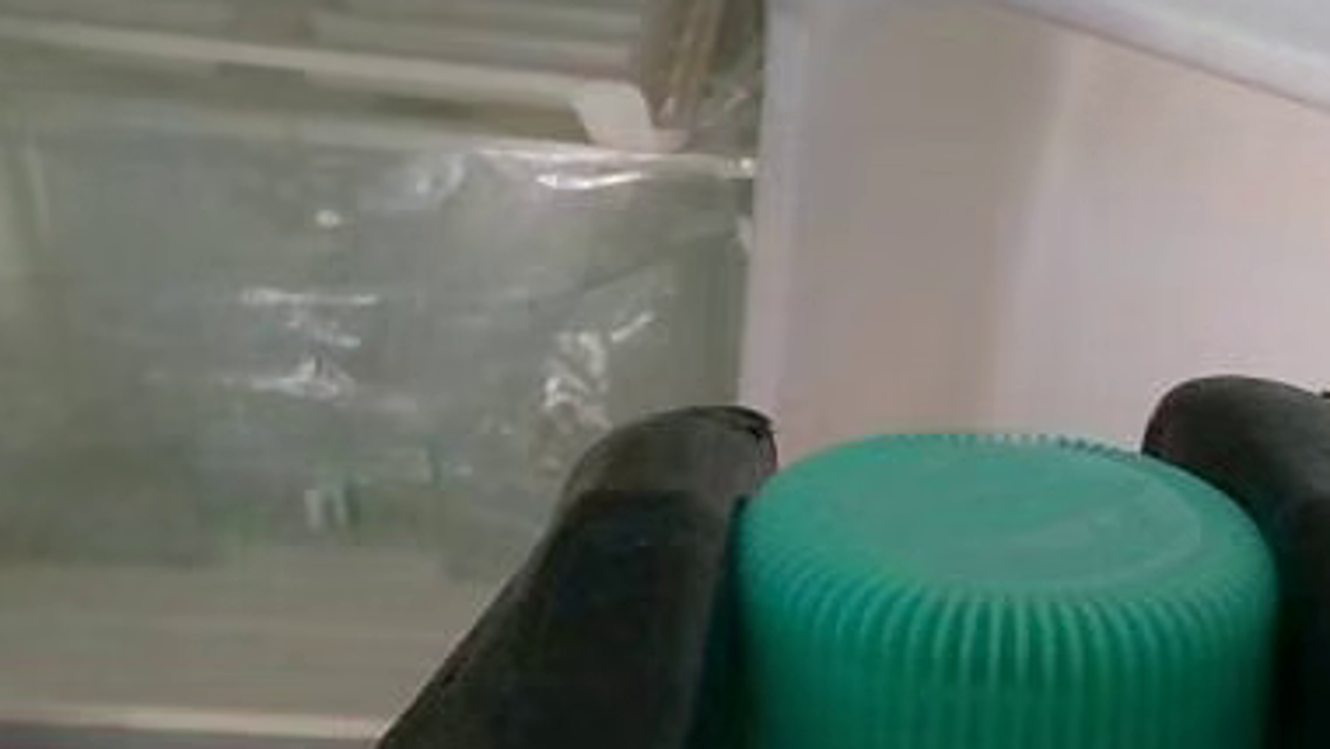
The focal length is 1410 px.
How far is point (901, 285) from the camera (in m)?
0.323
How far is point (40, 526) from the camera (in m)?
0.650
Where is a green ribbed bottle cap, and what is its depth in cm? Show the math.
Position in the image: (1009, 631)
Edge pixels: (750, 682), (1268, 682)
Size in the image = 1268 - 750 = 518 px
Actual size ≈ 2.7 cm
Depth = focal length * actual size / size in the image = 1410 * 2.7 / 518 = 7.3 cm
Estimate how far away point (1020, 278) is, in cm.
34.3
